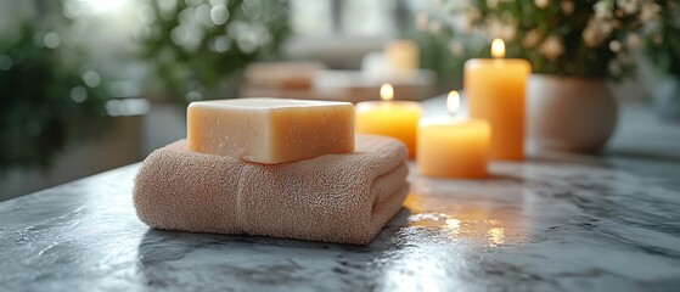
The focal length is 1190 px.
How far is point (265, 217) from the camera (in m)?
0.68
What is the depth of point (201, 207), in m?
0.69
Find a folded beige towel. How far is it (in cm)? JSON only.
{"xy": [275, 194], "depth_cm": 67.6}
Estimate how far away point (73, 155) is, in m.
1.37
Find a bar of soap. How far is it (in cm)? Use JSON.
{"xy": [270, 129], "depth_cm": 66.7}
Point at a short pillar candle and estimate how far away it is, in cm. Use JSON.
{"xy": [453, 145], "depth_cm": 90.2}
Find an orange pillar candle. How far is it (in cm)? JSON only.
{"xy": [499, 99], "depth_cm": 98.3}
